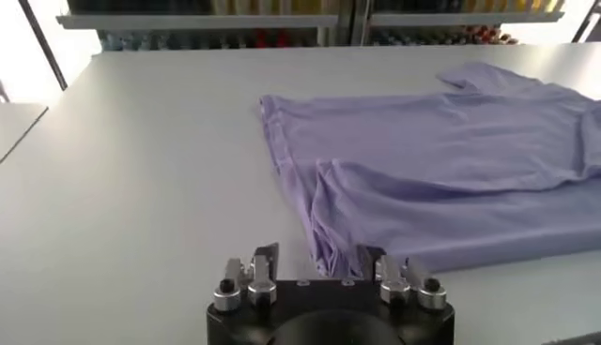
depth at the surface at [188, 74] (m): 0.515
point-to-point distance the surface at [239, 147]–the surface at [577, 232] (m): 0.355
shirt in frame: yes
